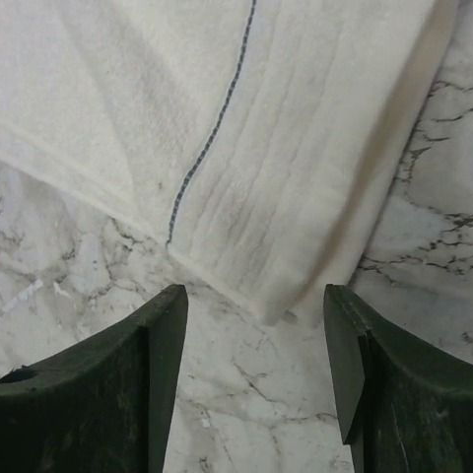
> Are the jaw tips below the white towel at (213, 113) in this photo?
yes
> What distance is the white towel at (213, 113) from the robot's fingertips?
~9.3 centimetres
